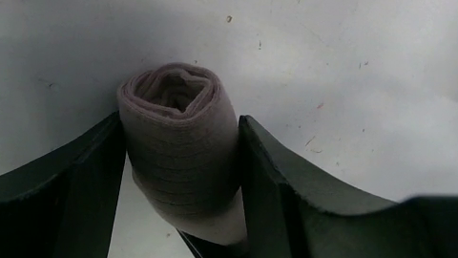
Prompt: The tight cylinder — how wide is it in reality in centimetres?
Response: Probably around 4.0 centimetres.

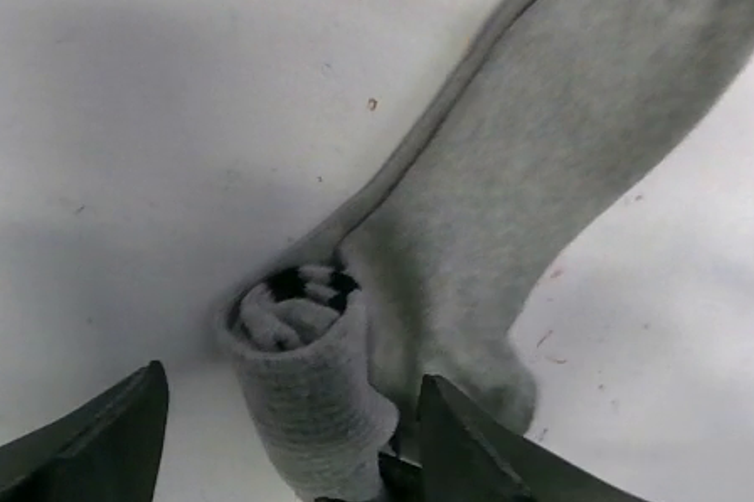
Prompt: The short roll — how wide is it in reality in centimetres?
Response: Probably around 3.2 centimetres.

